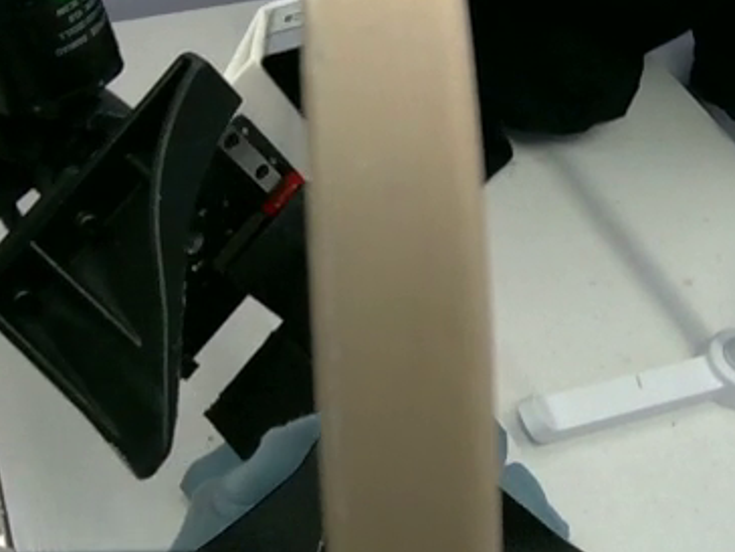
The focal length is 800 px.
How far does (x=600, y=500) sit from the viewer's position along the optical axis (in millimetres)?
530

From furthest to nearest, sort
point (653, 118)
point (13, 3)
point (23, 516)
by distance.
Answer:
point (653, 118)
point (23, 516)
point (13, 3)

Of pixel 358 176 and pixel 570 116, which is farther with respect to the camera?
pixel 570 116

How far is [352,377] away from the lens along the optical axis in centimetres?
4.9

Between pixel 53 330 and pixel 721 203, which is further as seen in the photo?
pixel 721 203

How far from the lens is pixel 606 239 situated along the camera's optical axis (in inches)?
26.79

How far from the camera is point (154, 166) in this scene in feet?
0.773

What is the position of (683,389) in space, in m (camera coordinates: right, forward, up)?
(0.232, 0.569, -0.083)

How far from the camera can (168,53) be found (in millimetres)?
775

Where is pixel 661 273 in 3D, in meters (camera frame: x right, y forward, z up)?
(0.248, 0.661, 0.002)

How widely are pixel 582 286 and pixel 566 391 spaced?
4.08 inches

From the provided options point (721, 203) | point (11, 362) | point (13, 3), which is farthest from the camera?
point (721, 203)

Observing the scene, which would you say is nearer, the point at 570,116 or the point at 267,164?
the point at 267,164

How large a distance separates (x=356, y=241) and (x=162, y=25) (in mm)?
816

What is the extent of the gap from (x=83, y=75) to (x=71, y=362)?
0.128 metres

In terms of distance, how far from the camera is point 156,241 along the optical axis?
0.229 m

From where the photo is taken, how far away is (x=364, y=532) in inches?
1.90

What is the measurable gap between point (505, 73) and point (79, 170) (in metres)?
0.549

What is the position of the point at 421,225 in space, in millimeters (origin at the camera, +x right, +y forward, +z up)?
(3, 49, 3)

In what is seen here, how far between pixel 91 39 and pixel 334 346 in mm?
288

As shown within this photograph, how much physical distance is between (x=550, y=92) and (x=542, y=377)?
11.02 inches

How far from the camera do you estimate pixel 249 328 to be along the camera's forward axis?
1.939 feet

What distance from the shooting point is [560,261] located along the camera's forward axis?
0.659 m
